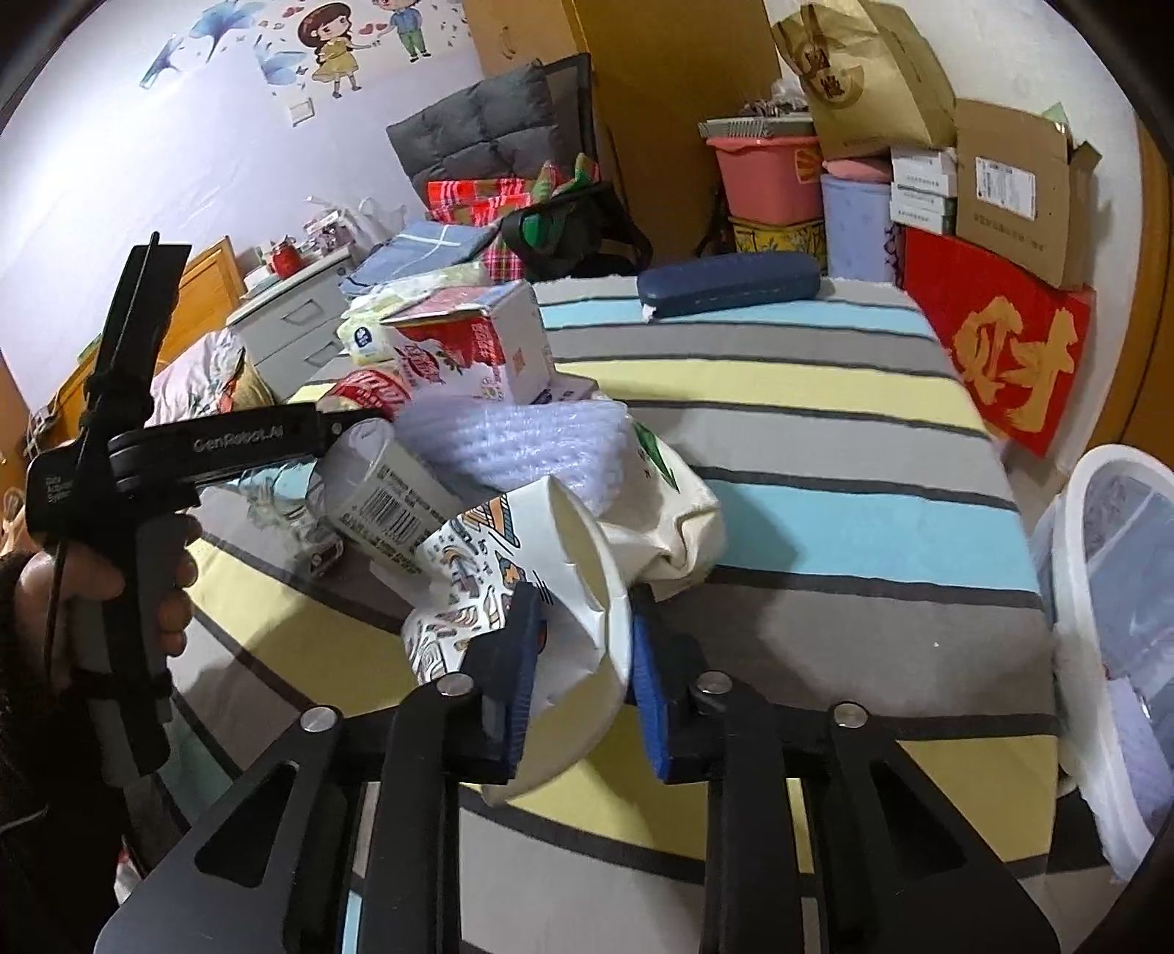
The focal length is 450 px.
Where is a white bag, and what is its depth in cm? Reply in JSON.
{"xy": [676, 514], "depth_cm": 13.1}
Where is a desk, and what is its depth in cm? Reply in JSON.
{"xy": [844, 514], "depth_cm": 15.7}
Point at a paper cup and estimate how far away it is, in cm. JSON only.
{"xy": [514, 588], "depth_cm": 11.2}
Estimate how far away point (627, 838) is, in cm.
9.8
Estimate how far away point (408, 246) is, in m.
0.799
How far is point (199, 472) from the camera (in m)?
0.105
